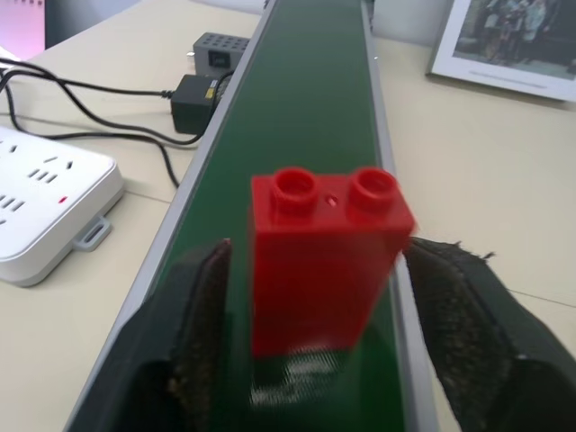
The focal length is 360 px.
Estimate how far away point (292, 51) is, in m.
0.269
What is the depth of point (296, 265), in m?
0.084
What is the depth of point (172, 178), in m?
0.263
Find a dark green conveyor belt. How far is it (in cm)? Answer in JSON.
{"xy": [306, 98], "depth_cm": 22.0}
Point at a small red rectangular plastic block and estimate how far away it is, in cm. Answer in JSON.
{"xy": [325, 256], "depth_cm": 8.2}
